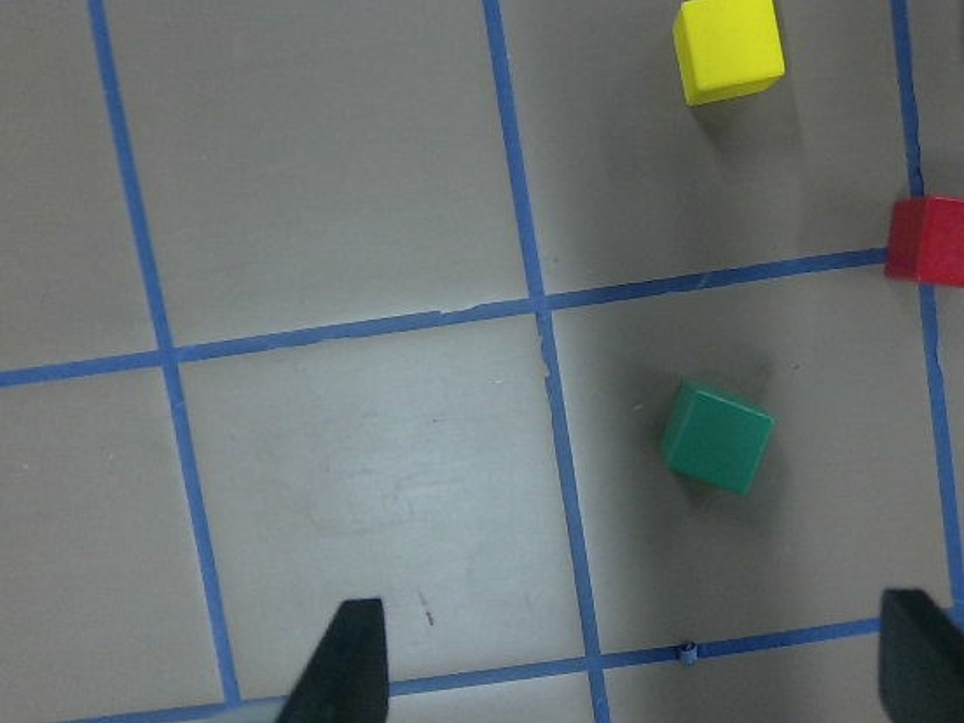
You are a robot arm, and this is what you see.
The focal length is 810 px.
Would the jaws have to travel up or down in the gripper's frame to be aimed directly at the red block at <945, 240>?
Up

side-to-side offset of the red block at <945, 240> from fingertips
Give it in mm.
Right: 199 mm

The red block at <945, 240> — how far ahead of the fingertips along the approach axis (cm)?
30.4 cm

